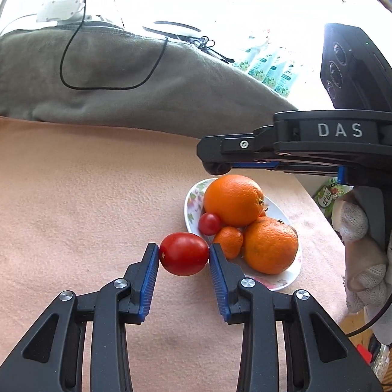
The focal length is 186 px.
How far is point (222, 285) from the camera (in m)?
0.08
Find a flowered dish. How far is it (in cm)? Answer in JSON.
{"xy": [284, 276], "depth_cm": 18.5}
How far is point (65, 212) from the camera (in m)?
0.17
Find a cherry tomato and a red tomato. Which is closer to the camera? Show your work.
Cherry tomato: pixel (209, 224), depth ≈ 19.4 cm
Red tomato: pixel (184, 254), depth ≈ 11.2 cm
Compare the depths: 11.2 < 19.4
Answer: red tomato
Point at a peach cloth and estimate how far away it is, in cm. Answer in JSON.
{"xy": [52, 211], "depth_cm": 16.8}
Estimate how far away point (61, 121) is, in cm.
25.7
